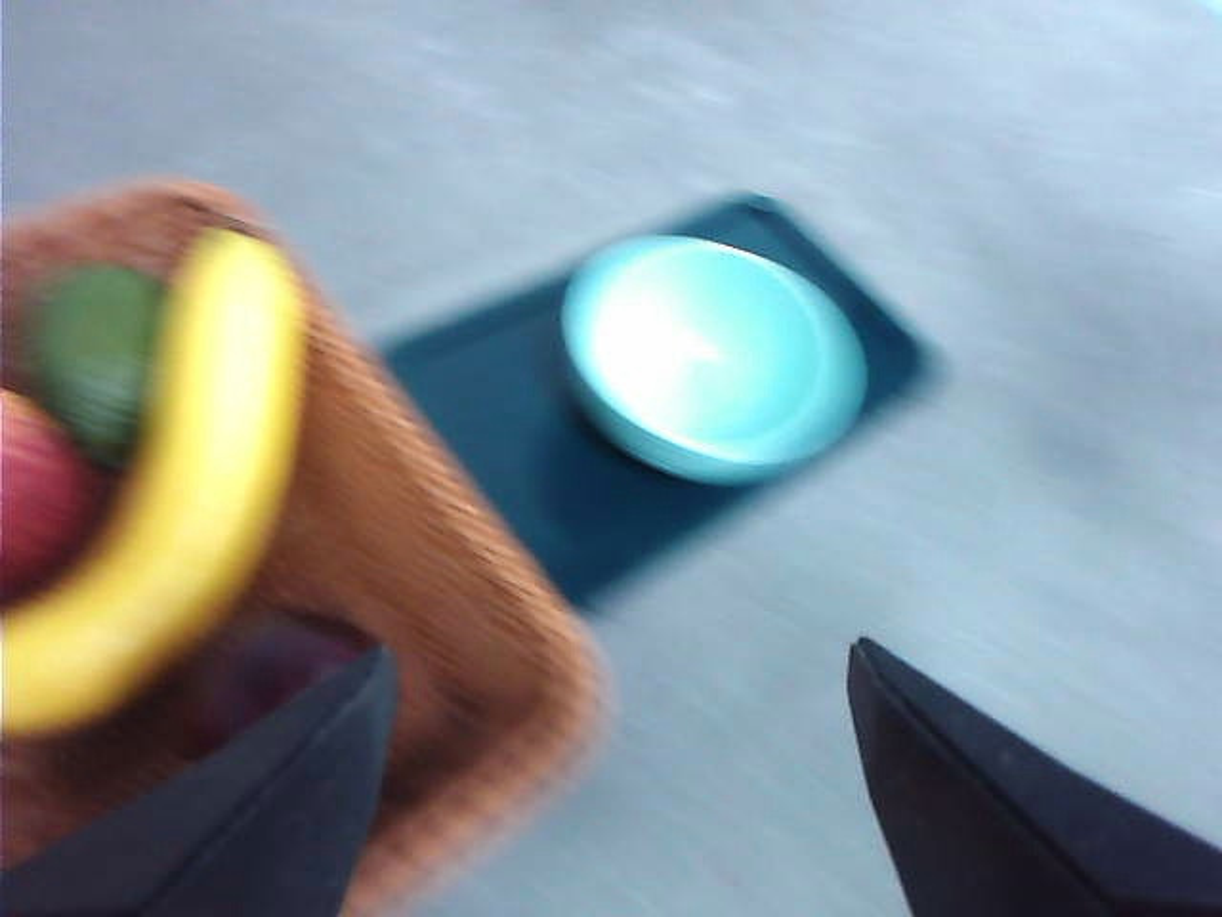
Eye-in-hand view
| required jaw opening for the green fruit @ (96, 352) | 44 millimeters |
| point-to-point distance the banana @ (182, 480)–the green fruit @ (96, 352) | 60 millimeters |
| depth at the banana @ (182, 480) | 295 millimeters |
